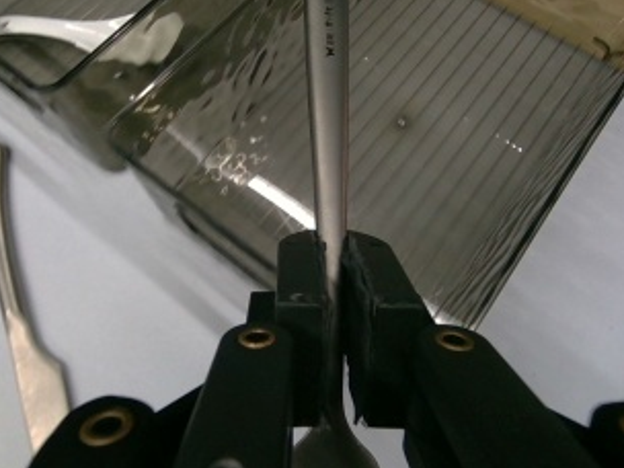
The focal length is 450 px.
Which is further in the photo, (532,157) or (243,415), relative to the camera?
(532,157)

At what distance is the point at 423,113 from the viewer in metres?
0.264

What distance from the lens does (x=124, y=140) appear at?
17.4cm

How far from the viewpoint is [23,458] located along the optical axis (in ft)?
0.639

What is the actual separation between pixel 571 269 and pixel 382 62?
15.7cm

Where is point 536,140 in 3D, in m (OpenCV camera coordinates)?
(0.127, -0.053, 0.261)

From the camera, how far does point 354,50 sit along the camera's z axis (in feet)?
0.906

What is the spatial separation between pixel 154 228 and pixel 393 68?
17.0 centimetres

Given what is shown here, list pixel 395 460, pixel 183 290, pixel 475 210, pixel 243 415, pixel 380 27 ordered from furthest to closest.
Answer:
pixel 380 27, pixel 475 210, pixel 183 290, pixel 395 460, pixel 243 415

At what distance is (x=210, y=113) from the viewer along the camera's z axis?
22.5 centimetres

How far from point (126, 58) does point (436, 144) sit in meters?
0.168

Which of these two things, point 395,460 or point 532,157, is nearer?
point 395,460

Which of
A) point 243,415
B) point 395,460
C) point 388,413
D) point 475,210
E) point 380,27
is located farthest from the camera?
point 380,27

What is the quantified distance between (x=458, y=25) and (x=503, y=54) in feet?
0.111

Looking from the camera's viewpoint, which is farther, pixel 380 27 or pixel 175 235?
pixel 380 27

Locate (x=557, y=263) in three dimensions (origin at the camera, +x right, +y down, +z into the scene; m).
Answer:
(0.125, 0.015, 0.236)

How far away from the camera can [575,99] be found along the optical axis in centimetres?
27.1

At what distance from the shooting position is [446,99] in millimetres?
268

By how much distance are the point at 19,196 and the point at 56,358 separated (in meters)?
0.095

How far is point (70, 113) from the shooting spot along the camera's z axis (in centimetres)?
19.2

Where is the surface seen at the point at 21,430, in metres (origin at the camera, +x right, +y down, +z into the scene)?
(-0.136, 0.092, 0.199)

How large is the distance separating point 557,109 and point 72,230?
0.283 m

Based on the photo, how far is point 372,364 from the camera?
0.242 feet
